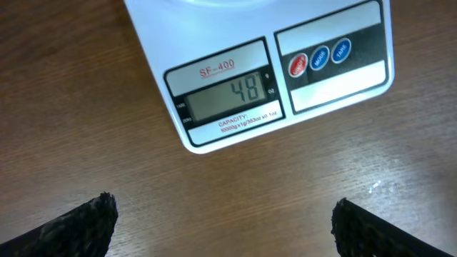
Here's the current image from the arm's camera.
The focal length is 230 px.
1. In terms of width, is the display larger than 3 centimetres?
1. No 2. Yes
1.
2. Looking through the camera, how would the scale at pixel (262, 63) have to move, left/right, up/down and forward/back, to end up at the display at pixel (238, 92)?
left by 1.5 centimetres, down by 1.8 centimetres, forward by 0.5 centimetres
